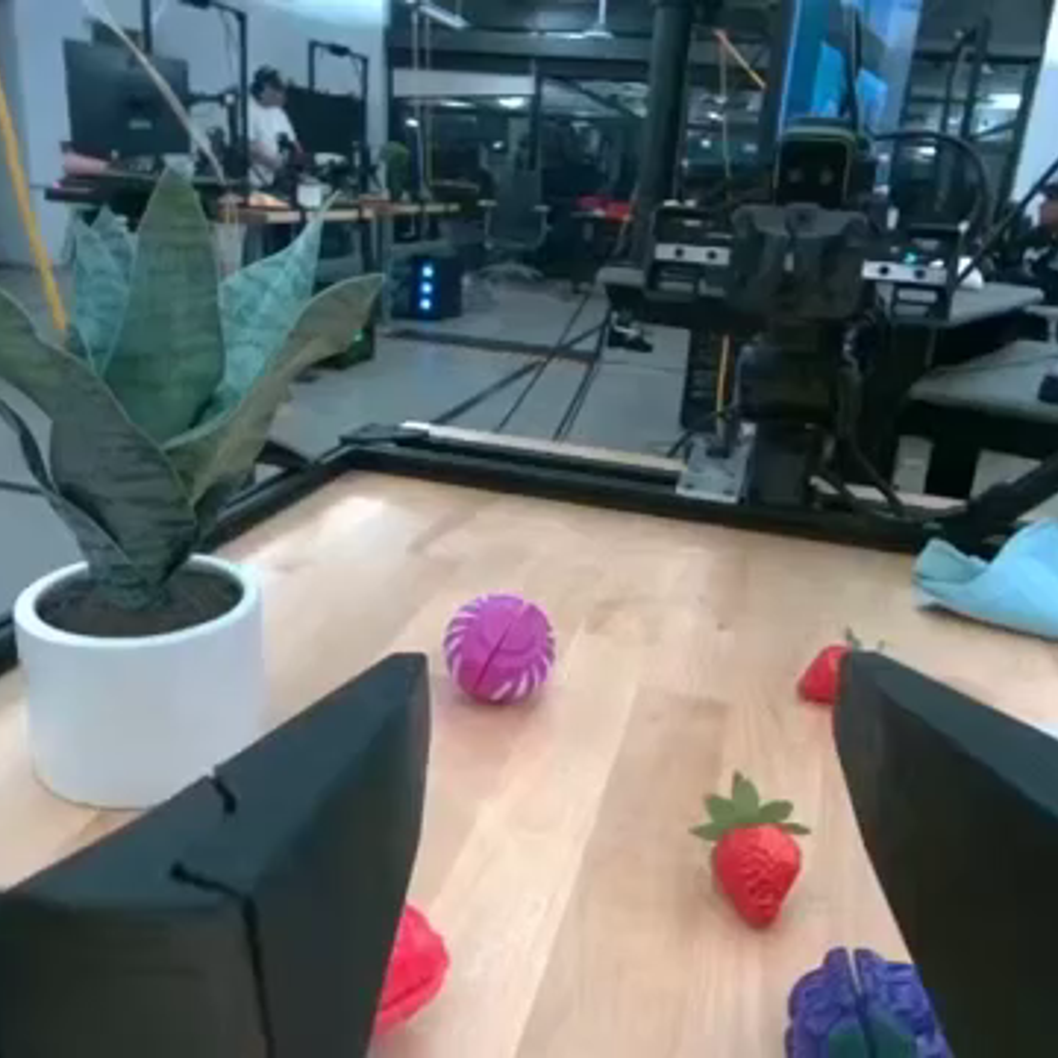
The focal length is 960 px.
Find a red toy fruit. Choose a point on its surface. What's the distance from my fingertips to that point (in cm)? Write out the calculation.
Where the fingertips would meet: pixel (642, 704), depth ~ 11.0 cm
Red toy fruit: pixel (753, 833), depth ~ 35.1 cm
Ahead = object depth - fingertip depth = 35.1 - 11.0 = 24.1 cm
Right of the fingertips ~ 6.4 cm
Down from the fingertips ~ 9.0 cm
Straight-line distance = sqrt(ahead**2 + right**2 + down**2) = sqrt(24.1**2 + 6.4**2 + 9.0**2) = 26.5 cm
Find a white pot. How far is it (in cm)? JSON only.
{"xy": [145, 706], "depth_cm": 36.2}
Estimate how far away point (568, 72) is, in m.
4.819
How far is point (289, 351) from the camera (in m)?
0.321
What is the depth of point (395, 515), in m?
0.719
